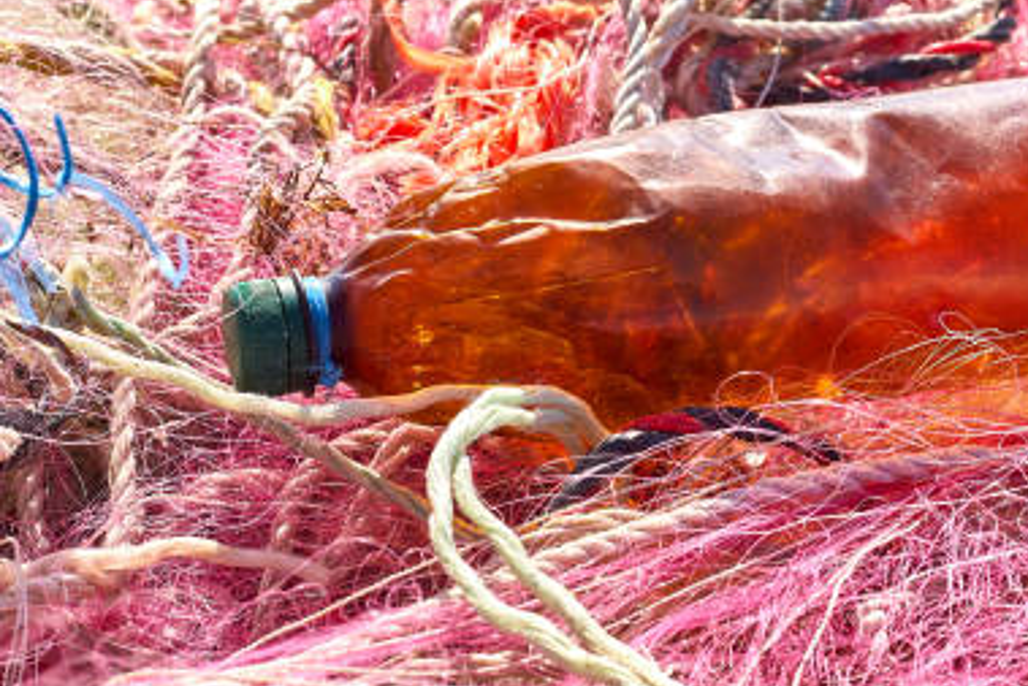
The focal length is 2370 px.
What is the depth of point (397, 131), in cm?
73.8
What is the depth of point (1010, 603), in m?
0.62
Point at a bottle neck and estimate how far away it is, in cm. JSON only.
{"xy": [321, 326], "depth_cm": 58.5}
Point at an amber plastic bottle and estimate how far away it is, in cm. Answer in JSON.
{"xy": [796, 245], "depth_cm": 62.0}
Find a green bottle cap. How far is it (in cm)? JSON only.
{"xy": [269, 337], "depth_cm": 57.7}
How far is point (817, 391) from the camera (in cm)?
63.6
